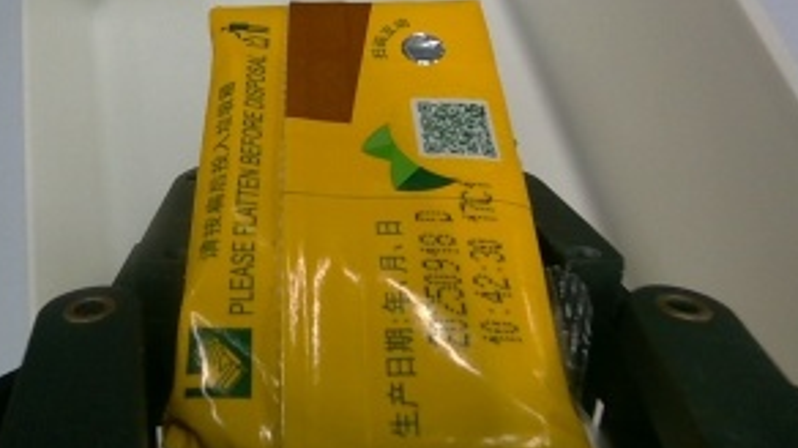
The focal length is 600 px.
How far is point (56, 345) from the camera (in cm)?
6.4
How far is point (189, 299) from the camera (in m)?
0.073
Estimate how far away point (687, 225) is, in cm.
17.3
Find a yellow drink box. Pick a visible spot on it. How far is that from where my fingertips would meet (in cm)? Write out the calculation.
Where the fingertips would meet: pixel (365, 225), depth ≈ 11.2 cm
Yellow drink box: pixel (362, 274), depth ≈ 7.2 cm
Forward = object depth - fingertip depth = 7.2 - 11.2 = -4.0 cm
Right of the fingertips ≈ -0.4 cm
Down from the fingertips ≈ 0.4 cm
Straight-line distance = sqrt(forward^2 + right^2 + down^2) = sqrt((-4.0)^2 + (-0.4)^2 + 0.4^2) = 4.0 cm
